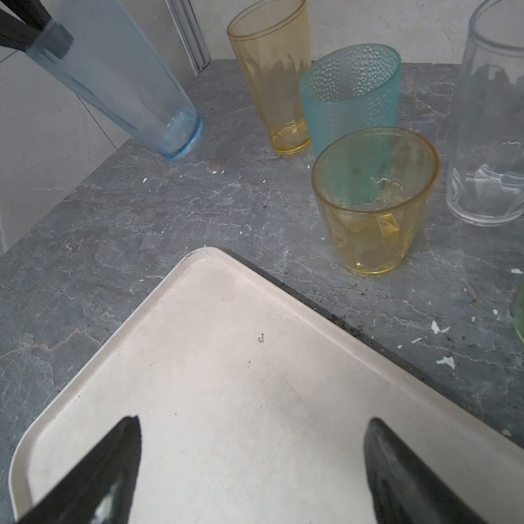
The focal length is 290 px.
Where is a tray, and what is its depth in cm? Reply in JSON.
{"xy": [253, 390], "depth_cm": 24.0}
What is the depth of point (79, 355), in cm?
32.4
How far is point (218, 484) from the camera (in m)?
0.212
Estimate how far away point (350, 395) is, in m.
0.215
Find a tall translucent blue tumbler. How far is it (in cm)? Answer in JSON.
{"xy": [108, 64], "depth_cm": 22.7}
